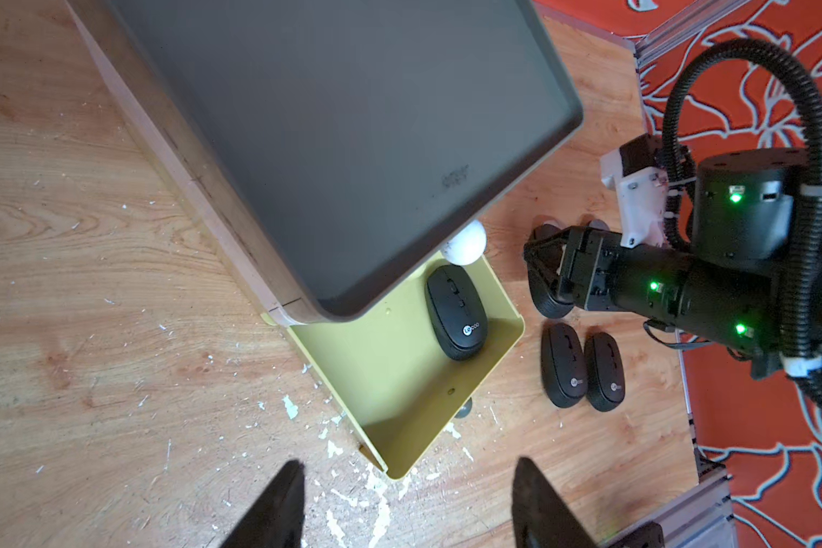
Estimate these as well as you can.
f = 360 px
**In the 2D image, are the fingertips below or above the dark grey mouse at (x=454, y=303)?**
Below.

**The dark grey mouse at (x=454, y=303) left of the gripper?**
No.

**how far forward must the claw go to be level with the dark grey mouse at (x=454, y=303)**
27.6 cm.

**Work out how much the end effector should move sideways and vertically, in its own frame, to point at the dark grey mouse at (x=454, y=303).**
5.1 cm right / 11.9 cm down.

